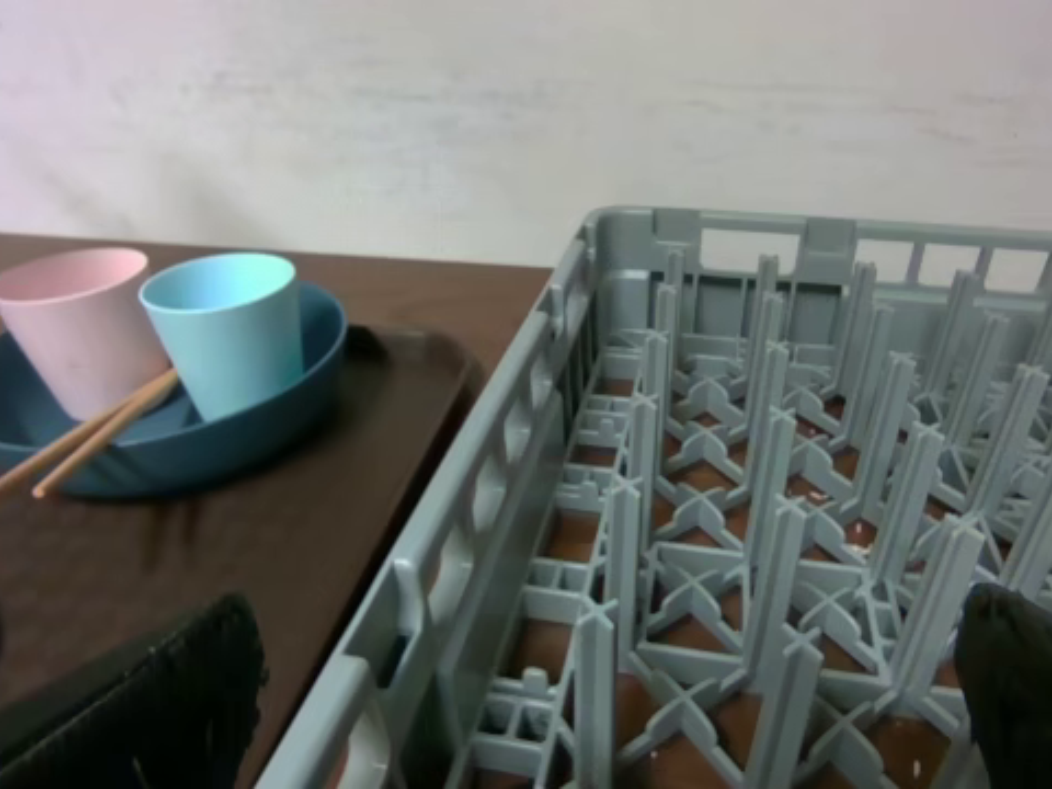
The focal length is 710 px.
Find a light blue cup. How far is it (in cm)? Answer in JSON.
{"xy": [220, 360], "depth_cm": 36.5}
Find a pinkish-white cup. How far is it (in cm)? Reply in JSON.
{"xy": [64, 299], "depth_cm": 35.6}
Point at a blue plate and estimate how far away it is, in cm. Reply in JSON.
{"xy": [176, 452], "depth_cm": 33.4}
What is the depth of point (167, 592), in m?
0.31
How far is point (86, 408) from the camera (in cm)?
39.8
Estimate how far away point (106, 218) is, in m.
0.67
